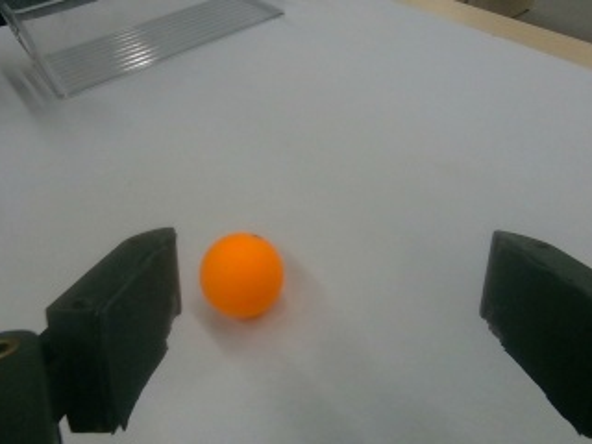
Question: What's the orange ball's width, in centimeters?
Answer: About 3.9 cm

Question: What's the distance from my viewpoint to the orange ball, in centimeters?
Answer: About 18.0 cm

